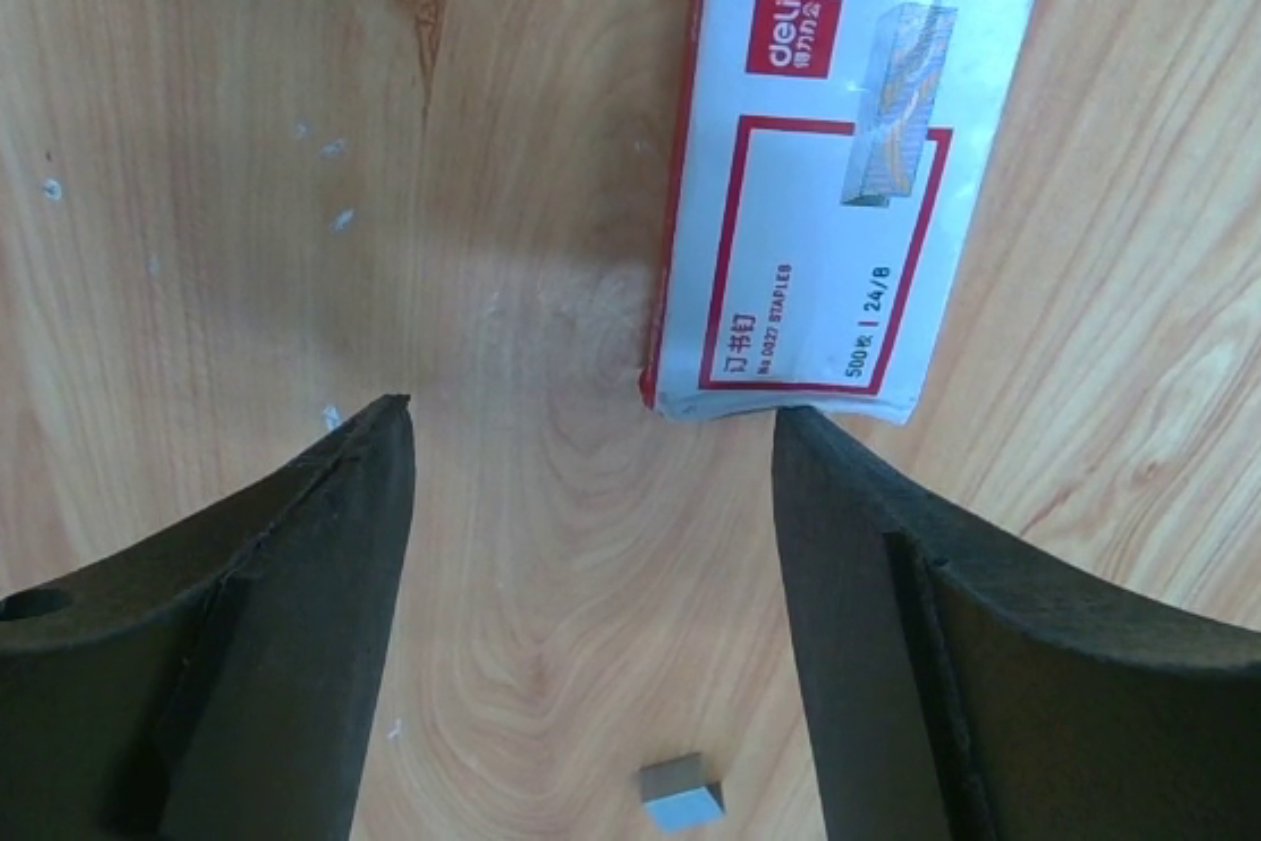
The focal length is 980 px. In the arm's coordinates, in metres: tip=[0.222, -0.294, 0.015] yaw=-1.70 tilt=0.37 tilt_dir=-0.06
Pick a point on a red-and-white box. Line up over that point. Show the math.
Red-and-white box: pixel (853, 37)
Where the gripper would land: (592, 393)
Offset right in the image ~ 0.029 m
Offset up in the image ~ 0.060 m
Image right, in the arm's axes = (cos(yaw), sin(yaw)) = (cos(-1.70), sin(-1.70)) = (-0.129, -0.992)
Image up, in the arm's axes = (-sin(yaw), cos(yaw)) = (0.992, -0.129)
Move = offset right * image right + offset up * image up = 0.029 * (-0.129, -0.992) + 0.060 * (0.992, -0.129) = (0.056, -0.037) m
Goal = tip + move = (0.222, -0.294) + (0.056, -0.037) = (0.278, -0.331) m
Length of the move = sqrt(0.056**2 + (-0.037)**2) = 0.067 m
Lined up before moving (within 0.02 m)? 0.067 >= 0.02, so no
